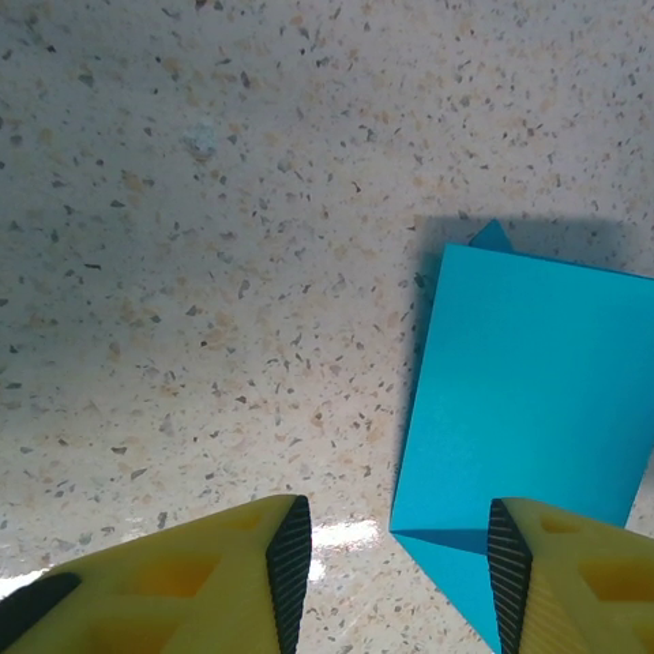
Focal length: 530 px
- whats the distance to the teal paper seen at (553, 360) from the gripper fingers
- Looks like 0.098 m.
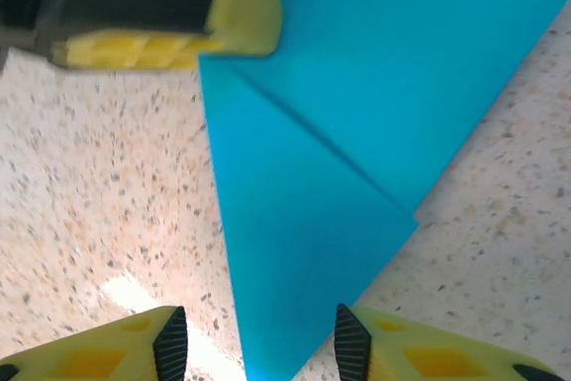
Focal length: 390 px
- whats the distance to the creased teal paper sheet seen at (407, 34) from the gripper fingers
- Looks like 0.108 m.
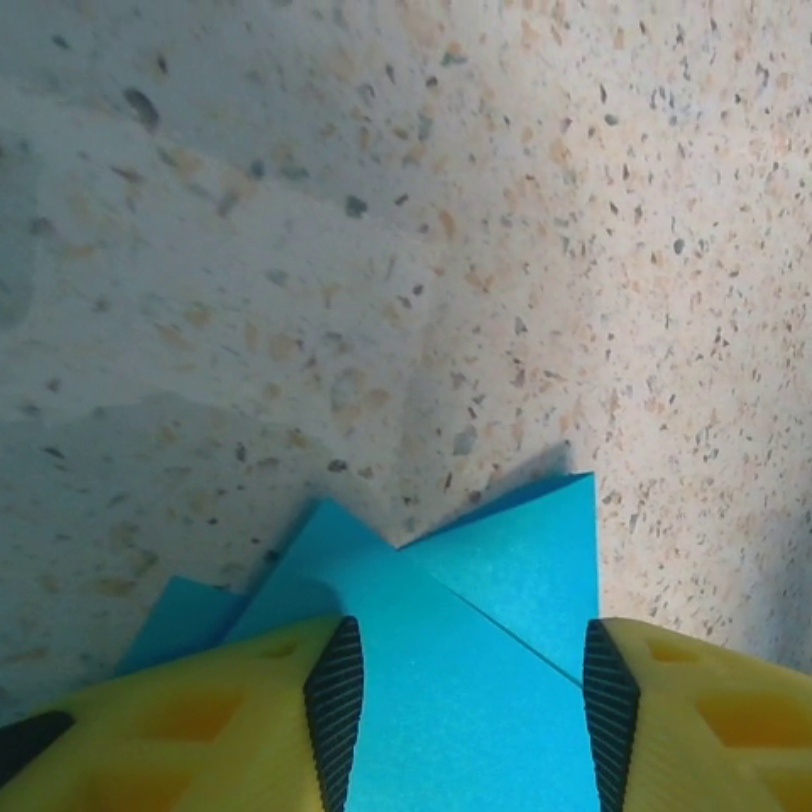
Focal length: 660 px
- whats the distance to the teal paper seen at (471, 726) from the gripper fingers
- Looks like 0.034 m.
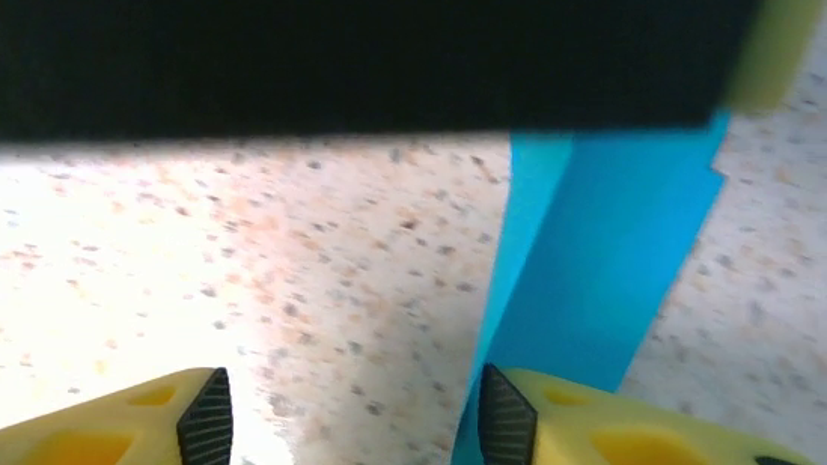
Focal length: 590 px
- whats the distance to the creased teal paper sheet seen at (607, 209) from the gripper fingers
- Looks like 0.055 m.
